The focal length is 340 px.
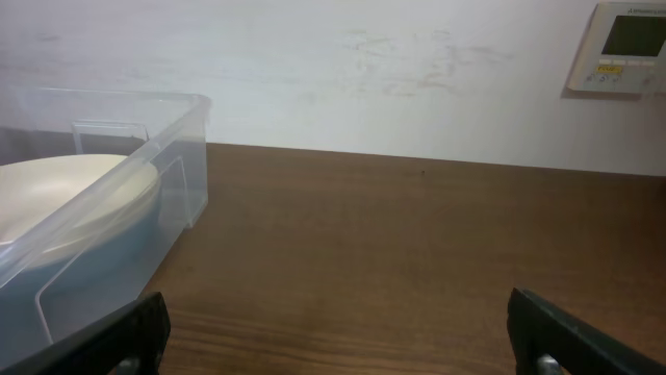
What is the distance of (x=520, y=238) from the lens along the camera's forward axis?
1.375 feet

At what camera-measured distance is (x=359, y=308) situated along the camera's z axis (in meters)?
0.312

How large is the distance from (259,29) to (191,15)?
11.5 centimetres

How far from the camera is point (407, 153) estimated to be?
2.053 feet

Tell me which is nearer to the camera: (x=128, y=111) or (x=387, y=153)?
(x=128, y=111)

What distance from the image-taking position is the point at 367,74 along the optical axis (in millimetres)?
570

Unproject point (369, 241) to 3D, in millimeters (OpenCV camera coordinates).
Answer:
(47, 65, 400)

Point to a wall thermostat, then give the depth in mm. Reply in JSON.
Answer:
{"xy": [619, 47], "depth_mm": 501}

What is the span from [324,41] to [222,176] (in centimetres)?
27.4

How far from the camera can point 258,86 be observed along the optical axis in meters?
0.597

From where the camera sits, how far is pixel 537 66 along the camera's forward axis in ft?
1.754

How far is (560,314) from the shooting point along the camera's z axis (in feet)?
0.250

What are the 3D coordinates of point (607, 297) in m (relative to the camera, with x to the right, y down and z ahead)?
(0.281, 0.112, 0.339)

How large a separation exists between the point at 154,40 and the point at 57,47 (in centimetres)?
18.4

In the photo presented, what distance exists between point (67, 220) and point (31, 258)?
0.096 ft

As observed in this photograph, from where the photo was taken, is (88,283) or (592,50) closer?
(88,283)

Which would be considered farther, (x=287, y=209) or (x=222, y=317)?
(x=287, y=209)

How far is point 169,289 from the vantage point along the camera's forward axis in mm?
321
